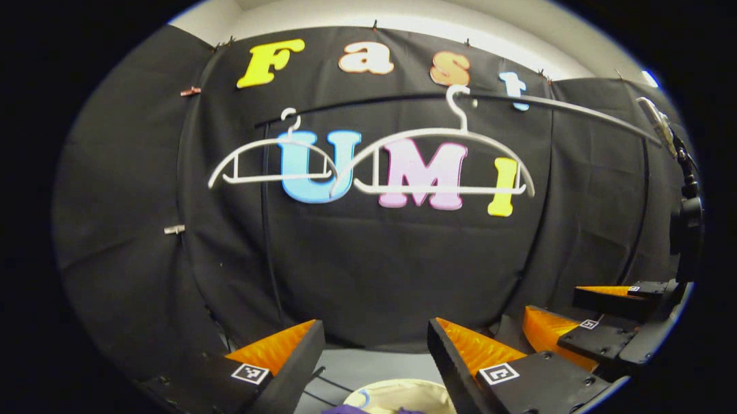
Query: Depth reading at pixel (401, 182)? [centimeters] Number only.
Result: 81.1
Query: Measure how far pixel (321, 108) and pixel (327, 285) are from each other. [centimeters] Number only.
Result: 78.4
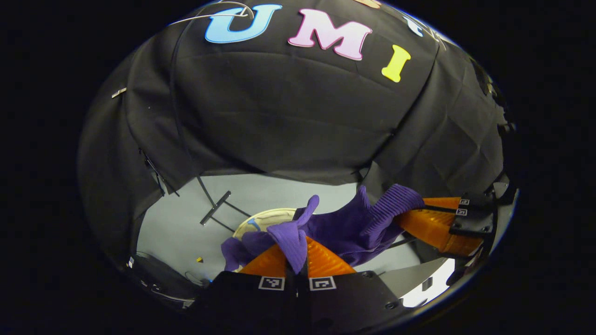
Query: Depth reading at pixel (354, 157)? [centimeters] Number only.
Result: 86.7
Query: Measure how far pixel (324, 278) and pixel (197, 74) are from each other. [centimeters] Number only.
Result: 75.6
